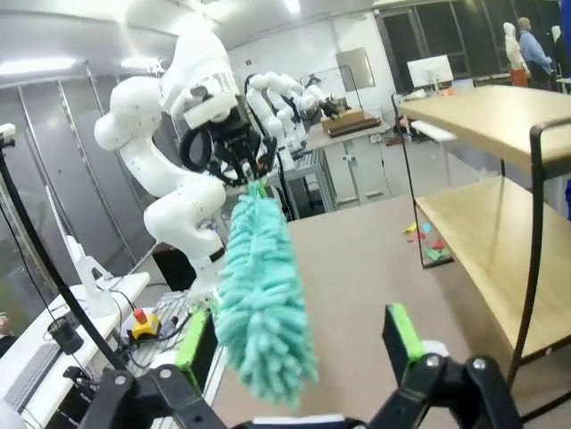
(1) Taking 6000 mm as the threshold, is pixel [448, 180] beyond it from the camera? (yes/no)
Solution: No
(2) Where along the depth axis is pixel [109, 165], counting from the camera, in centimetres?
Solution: 368.7 cm
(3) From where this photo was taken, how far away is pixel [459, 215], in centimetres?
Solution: 46.1 cm
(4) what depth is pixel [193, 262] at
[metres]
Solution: 0.895 m
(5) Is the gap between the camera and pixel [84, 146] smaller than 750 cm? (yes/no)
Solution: Yes
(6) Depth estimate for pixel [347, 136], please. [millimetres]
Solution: 2116 mm
